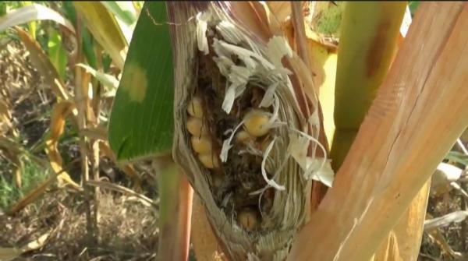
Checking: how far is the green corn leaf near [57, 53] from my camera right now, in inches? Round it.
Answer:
98 inches, roughly.
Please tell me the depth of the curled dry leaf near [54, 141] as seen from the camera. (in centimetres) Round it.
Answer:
Close to 242 centimetres.
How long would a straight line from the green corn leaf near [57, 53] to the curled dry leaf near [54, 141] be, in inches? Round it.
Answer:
Best guess: 8 inches.
